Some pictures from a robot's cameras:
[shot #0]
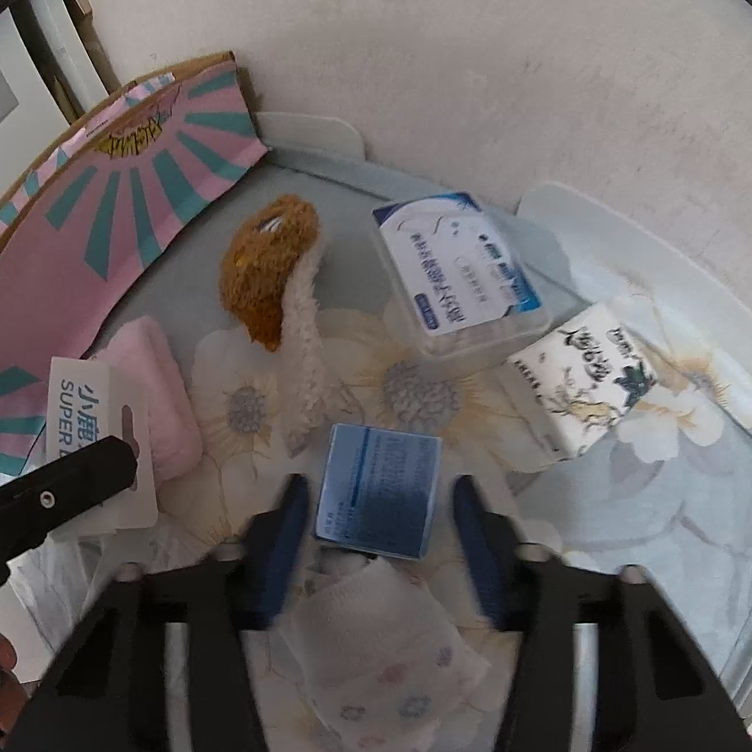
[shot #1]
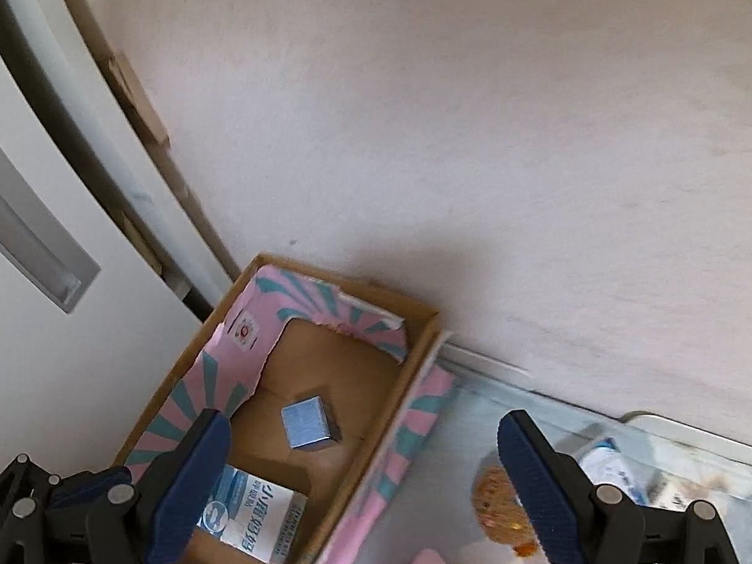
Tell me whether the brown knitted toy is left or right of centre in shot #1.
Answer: Right
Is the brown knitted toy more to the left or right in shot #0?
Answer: Left
